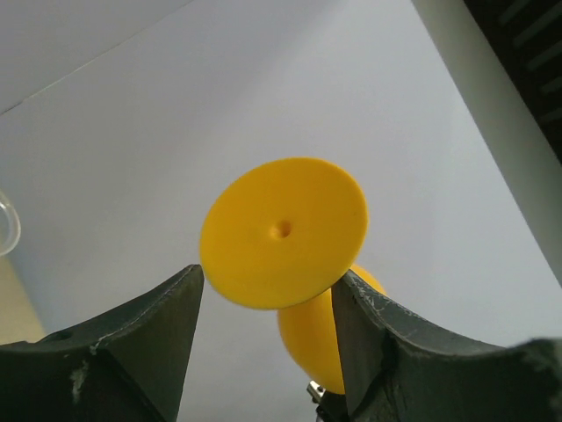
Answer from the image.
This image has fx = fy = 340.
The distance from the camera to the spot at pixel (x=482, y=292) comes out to 65.9 centimetres.
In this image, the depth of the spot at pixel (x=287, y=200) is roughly 15.4 centimetres.
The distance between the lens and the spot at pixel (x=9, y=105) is 68.3 centimetres.
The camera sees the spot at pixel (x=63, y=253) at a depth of 67.9 centimetres.
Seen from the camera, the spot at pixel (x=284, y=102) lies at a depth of 67.5 centimetres.
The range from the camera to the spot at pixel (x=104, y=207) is 68.1 centimetres.
